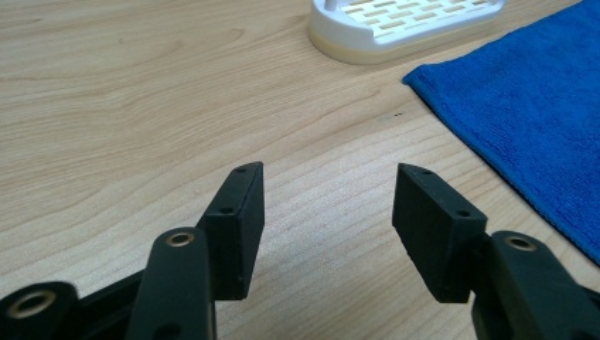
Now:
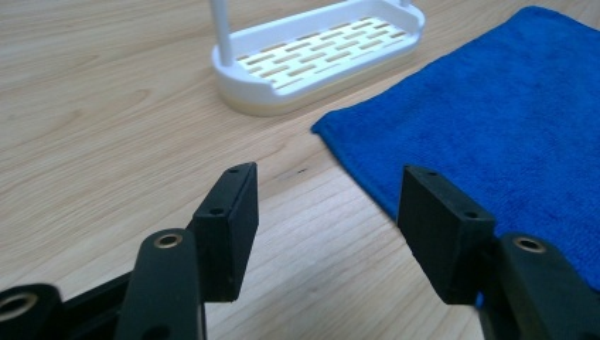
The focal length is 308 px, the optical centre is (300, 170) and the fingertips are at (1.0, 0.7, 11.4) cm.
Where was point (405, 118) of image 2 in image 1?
[491, 78]
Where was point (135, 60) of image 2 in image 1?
[225, 2]
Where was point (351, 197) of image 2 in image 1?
[446, 141]
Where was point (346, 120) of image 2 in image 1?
[437, 74]
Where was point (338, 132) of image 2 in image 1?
[432, 83]
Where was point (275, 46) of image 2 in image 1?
[363, 1]
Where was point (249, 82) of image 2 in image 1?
[353, 26]
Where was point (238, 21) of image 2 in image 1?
out of view
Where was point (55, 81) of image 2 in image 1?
[154, 13]
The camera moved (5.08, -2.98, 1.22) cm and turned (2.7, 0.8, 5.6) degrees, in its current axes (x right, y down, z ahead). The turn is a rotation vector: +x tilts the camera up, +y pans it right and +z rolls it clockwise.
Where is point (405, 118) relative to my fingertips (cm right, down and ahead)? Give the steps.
Match in image 1: (491, 78)
Lens distortion: small
With the camera's turn undone = (491, 78) rotated by (-2.7, -0.8, -5.6) degrees = (474, 77)
Disparity in x = 474 - 405 = 69 px
Pixels from centre = 474 - 300 = 174 px
Depth = (focal length * move right - pixels from centre * move ahead) / disparity = (308 * 5.08 - 174 * 1.22) / 69 = (1564.64 - 212.28) / 69 = 1352.36 / 69 = 19.6 cm
Right of the camera = (x - centre x) * depth / focal length = (405 - 300) * 19.6 / 308 = 6.7 cm
Down from the camera = (y - centre y) * depth / focal length = (118 - 170) * 19.6 / 308 = -3.3 cm
From the fingertips = (right, down, depth) - fingertips = (6.7, -3.3, 19.6) - (1.0, 0.7, 11.4) = (5.7, -4.0, 8.2) cm
Would the fingertips close on that exact spot? no
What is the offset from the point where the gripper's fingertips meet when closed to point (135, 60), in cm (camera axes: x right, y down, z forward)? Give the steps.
Match in image 1: (225, 2)
Lens distortion: small
With the camera's turn undone = (225, 2) rotated by (-2.7, -0.8, -5.6) degrees = (207, 28)
Disparity in x = 207 - 135 = 72 px
Pixels from centre = 207 - 300 = -93 px
Depth = (focal length * move right - pixels from centre * move ahead) / disparity = (308 * 5.08 - (-93) * 1.22) / 72 = (1564.64 - (-113.46)) / 72 = 1678.1 / 72 = 23.3 cm
Right of the camera ~ -12.7 cm
Down from the camera ~ -8.4 cm
From the fingertips = (right, down, depth) - fingertips = (-12.7, -8.4, 23.3) - (1.0, 0.7, 11.4) = (-13.7, -9.1, 11.9) cm
Would the fingertips close on that exact spot? no
